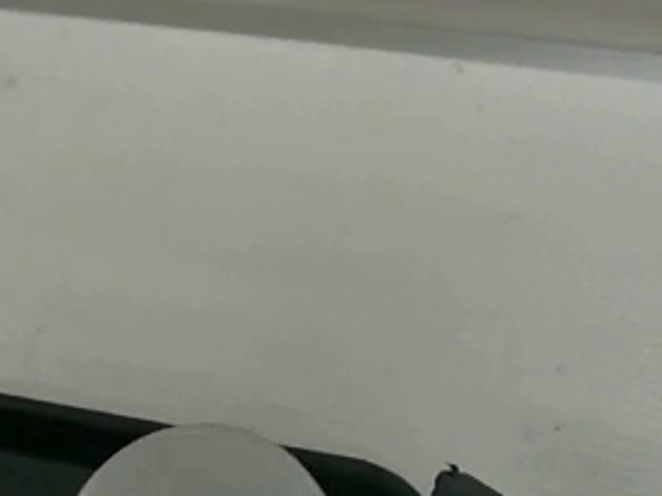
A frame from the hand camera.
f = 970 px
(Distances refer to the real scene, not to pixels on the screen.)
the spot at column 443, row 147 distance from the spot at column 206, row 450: 25.9 centimeters
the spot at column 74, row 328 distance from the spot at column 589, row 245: 21.0 centimeters
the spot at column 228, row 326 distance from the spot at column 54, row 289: 7.9 centimeters
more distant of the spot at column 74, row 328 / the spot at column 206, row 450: The spot at column 74, row 328
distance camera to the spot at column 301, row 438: 35.6 centimeters
